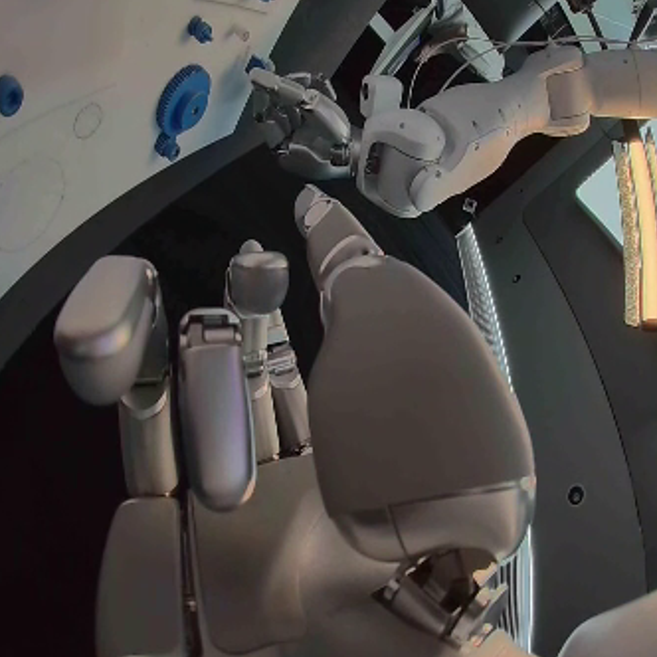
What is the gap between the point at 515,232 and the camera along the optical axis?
2.119m

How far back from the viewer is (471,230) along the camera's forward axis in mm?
2810

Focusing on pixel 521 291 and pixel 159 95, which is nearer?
pixel 159 95

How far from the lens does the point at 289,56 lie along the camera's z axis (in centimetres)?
32.0

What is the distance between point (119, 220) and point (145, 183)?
1.80 inches

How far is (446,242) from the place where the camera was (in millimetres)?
2642

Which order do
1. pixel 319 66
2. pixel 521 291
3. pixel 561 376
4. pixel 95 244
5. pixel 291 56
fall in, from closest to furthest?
pixel 95 244, pixel 291 56, pixel 319 66, pixel 561 376, pixel 521 291

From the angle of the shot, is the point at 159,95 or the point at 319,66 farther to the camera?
the point at 319,66

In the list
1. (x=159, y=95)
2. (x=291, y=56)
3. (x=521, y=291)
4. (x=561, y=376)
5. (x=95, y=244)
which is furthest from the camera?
(x=521, y=291)

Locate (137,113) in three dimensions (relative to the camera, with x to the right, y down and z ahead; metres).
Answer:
(-0.155, -0.135, 0.153)

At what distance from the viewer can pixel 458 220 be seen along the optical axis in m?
2.923

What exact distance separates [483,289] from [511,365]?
785mm

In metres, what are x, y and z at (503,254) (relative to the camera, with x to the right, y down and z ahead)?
(1.637, -0.523, 2.139)

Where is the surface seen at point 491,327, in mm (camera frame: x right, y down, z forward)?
(1272, 14, 1865)

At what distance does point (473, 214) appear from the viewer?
286.6 cm

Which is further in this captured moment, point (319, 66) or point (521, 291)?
point (521, 291)

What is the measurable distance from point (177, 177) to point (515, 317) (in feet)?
7.022

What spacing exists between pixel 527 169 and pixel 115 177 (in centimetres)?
359.5

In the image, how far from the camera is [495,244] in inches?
91.02

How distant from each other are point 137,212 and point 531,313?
216.1 cm

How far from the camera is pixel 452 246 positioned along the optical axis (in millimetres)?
2746

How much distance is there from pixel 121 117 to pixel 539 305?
2195mm

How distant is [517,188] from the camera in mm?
2390
